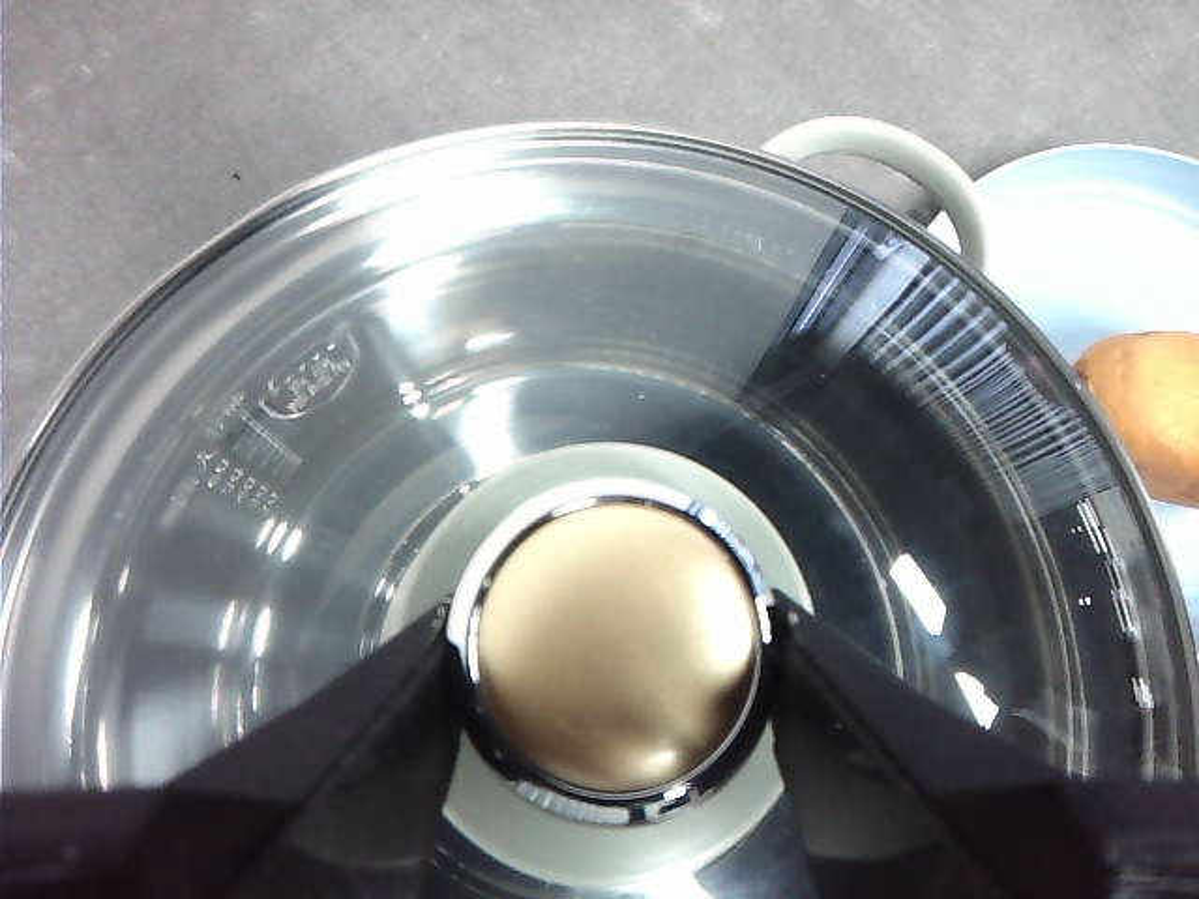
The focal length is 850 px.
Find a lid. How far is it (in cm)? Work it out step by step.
Pixel: (480, 323)
Edge pixels: (27, 460), (1112, 448)
Size in pixels = √((1112 − 27)² + (460 − 448)²) = 1085 px
Actual size ≈ 21.5 cm
Distance = focal length × actual size ÷ size in pixels = 850 × 21.5 ÷ 1085 = 16.8 cm
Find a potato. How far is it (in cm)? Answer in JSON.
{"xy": [1143, 375], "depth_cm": 28.7}
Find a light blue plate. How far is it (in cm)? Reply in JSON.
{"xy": [1093, 223], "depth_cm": 34.7}
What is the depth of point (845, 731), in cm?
9.8
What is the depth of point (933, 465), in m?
0.190
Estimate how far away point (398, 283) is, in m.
0.181
